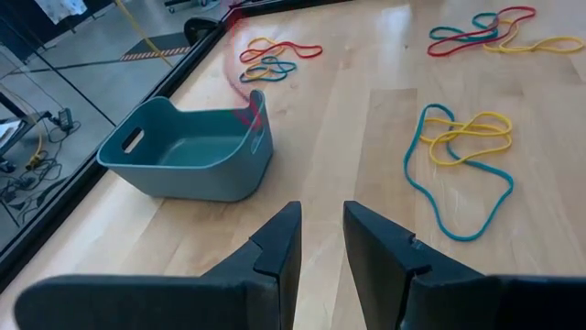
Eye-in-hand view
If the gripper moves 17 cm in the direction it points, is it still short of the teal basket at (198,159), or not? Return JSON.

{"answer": true}

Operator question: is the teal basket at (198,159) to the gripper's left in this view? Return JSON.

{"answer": true}

